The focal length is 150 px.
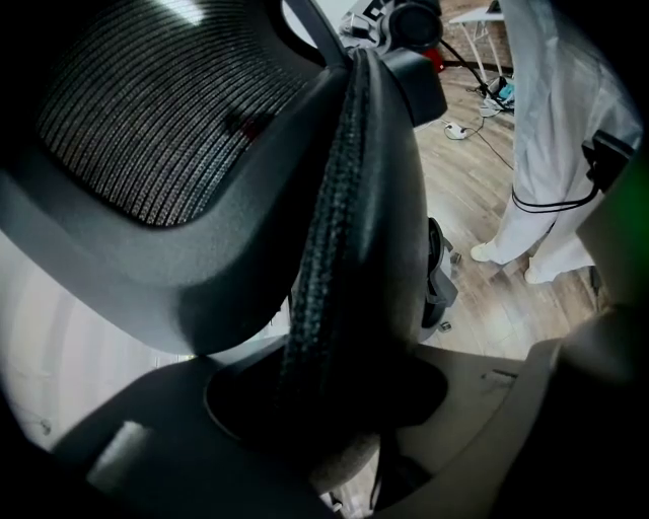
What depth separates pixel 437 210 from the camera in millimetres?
880

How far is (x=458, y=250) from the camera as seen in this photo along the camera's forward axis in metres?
0.737

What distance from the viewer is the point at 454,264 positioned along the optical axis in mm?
741

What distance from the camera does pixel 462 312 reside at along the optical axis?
2.107 ft

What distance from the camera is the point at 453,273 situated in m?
0.734

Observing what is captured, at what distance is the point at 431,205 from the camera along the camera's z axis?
0.917 metres

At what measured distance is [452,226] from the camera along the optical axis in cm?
78.9

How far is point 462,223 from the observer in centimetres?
74.3

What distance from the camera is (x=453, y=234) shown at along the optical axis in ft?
2.544
